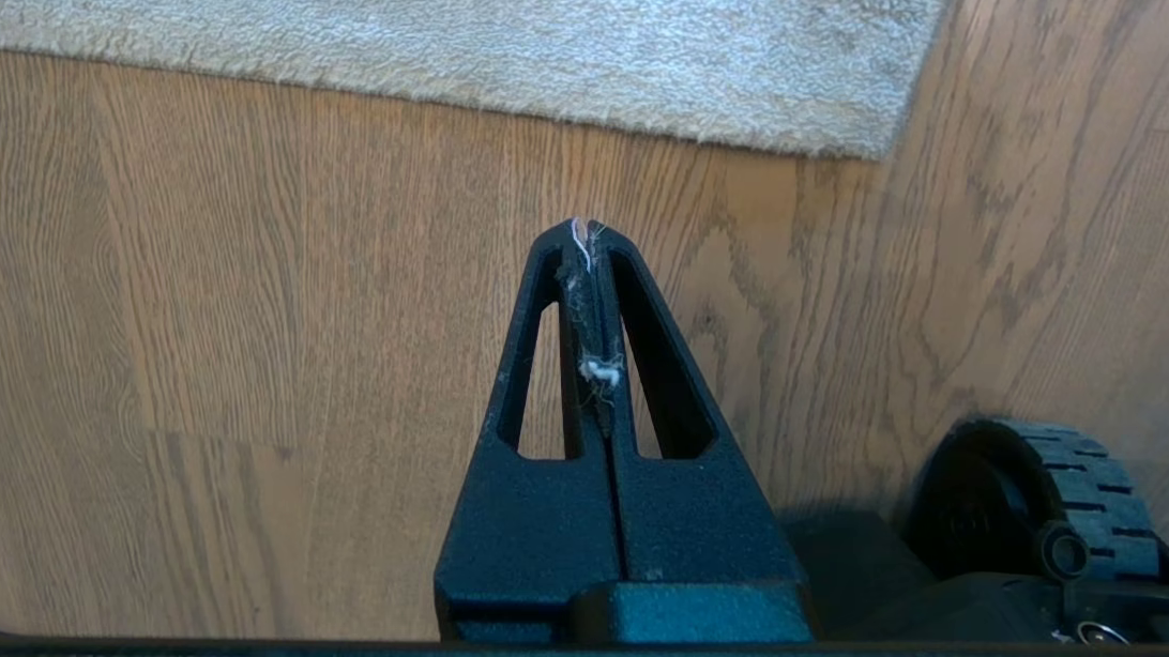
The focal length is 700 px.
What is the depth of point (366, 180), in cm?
44.9
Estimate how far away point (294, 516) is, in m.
0.580
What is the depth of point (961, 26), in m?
0.397
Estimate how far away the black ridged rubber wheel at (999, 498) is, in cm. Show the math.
Real size ≈ 14.2 cm
Edges: (917, 497), (1142, 500)
Size in pixels = √((1142 − 917)² + (500 − 497)²) = 225 px
Depth = focal length × real size ÷ size in pixels = 700 × 14.2 ÷ 225 = 44.2 cm
